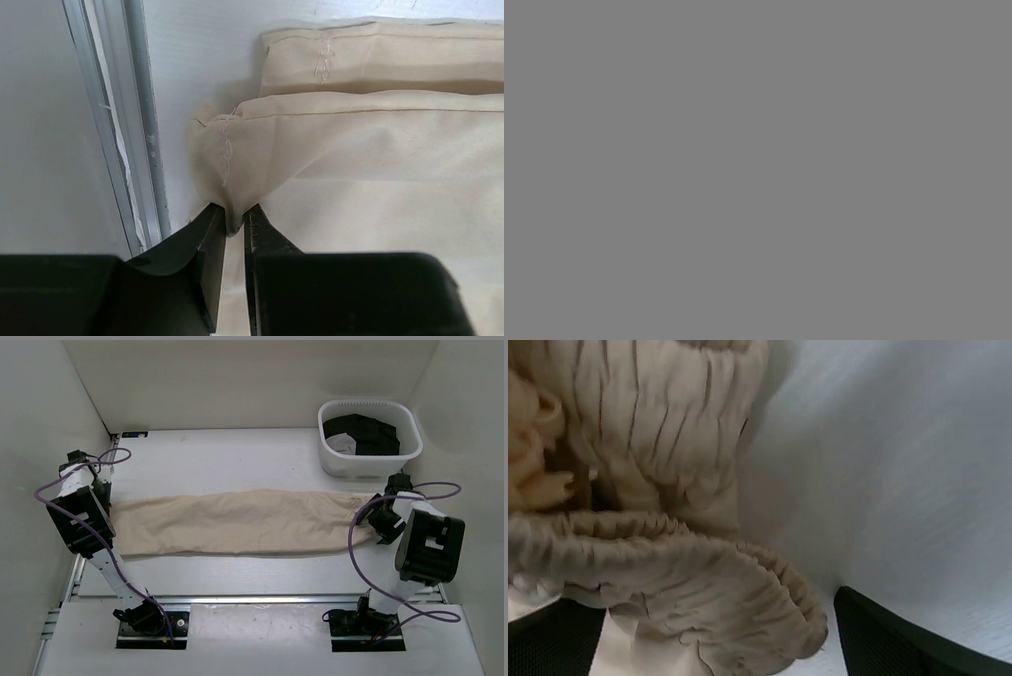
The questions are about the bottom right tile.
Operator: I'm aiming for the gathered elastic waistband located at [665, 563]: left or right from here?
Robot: Left
